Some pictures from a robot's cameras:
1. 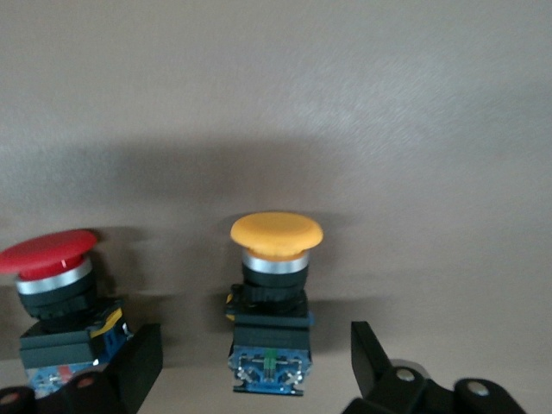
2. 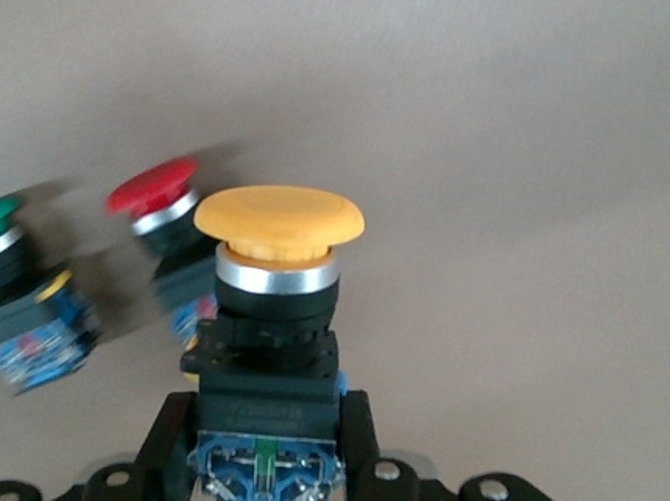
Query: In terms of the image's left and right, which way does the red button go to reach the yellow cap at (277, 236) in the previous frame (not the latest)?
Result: right
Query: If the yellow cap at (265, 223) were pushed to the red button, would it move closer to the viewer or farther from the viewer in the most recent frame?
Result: farther
